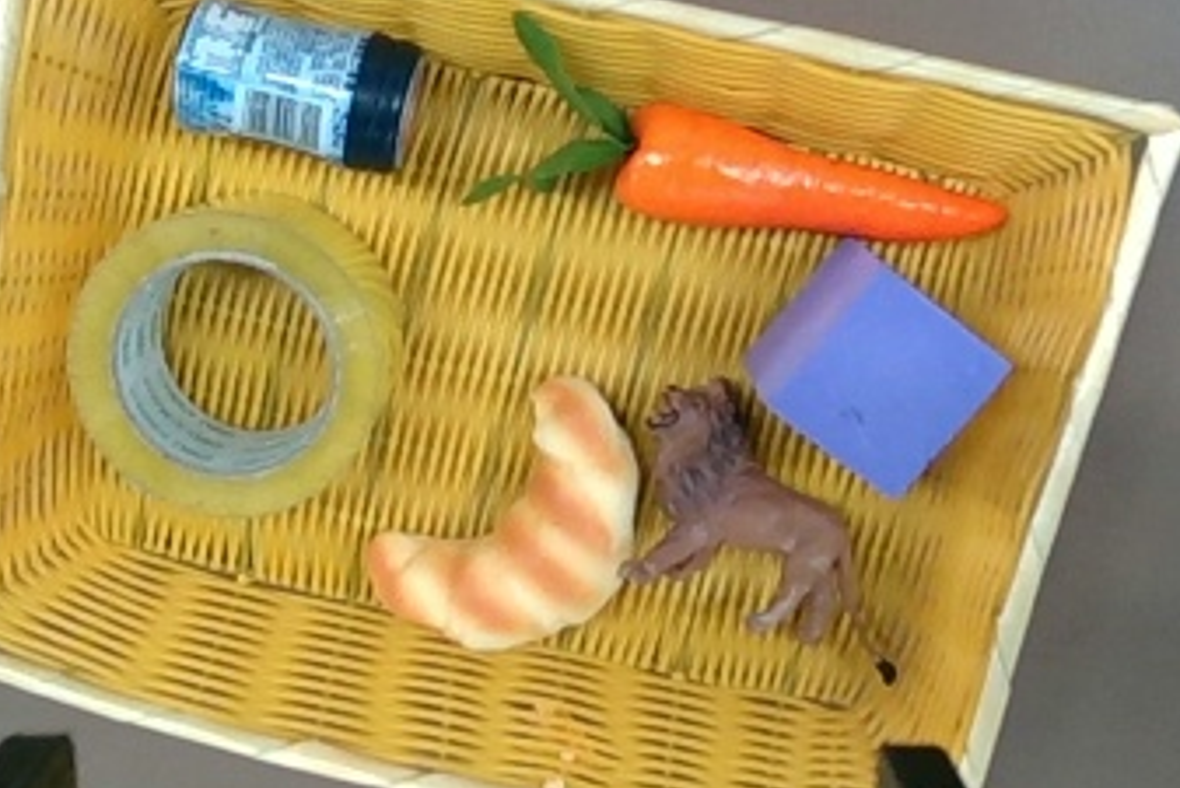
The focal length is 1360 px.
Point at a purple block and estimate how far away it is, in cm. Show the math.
Position in the image: (863, 362)
Edges: (788, 302), (950, 435)
Apparent size = √((950 - 788)² + (435 - 302)²) = 210 px
Physical size ≈ 7.5 cm
Distance from the camera = focal length × physical size / apparent size = 1360 × 7.5 / 210 = 48.6 cm
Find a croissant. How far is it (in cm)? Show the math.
Position in the image: (519, 583)
Edges: (430, 626), (628, 443)
Apparent size = √((628 - 430)² + (626 - 443)²) = 270 px
Physical size ≈ 10.3 cm
Distance from the camera = focal length × physical size / apparent size = 1360 × 10.3 / 270 = 51.9 cm
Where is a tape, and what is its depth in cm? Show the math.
Position in the image: (194, 460)
Edges: (68, 358), (397, 358)
Apparent size = 397 - 68 = 329 px
Physical size ≈ 11.5 cm
Distance from the camera = focal length × physical size / apparent size = 1360 × 11.5 / 329 = 47.5 cm
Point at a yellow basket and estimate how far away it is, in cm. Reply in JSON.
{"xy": [677, 730], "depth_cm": 52.1}
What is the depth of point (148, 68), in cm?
50.2
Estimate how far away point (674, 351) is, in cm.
52.2
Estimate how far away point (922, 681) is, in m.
0.508
